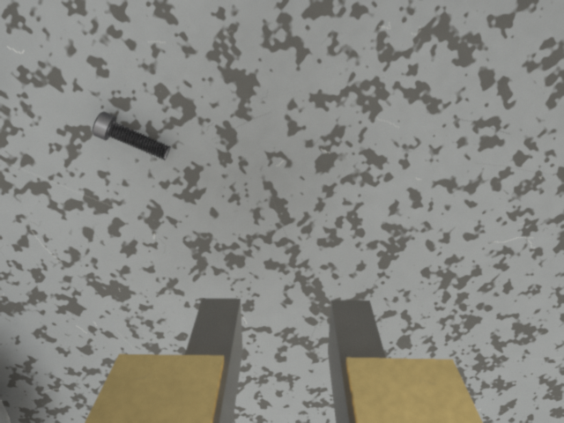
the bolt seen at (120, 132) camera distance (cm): 19.3
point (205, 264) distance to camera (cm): 23.3
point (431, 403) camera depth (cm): 6.3
